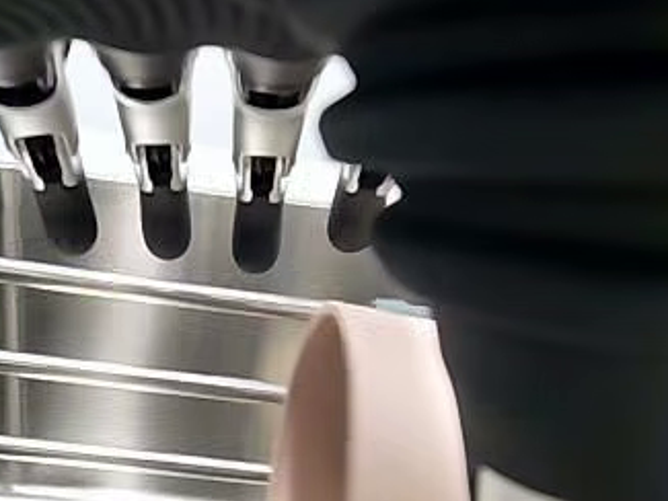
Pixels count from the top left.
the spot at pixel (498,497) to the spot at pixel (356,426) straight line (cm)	3.1
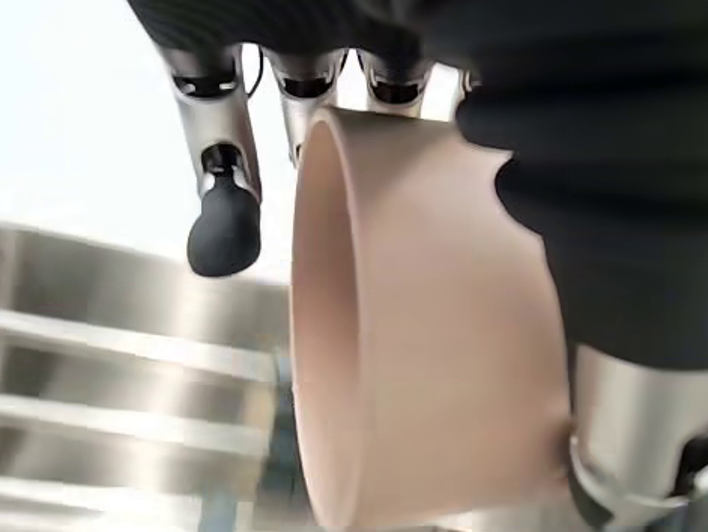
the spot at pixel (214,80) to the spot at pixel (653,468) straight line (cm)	12.9
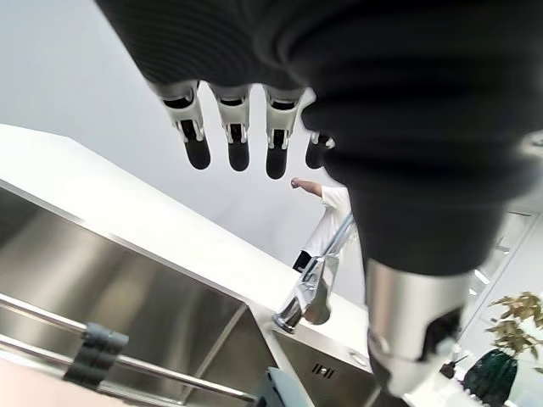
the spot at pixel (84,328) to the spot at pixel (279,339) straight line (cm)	24.9
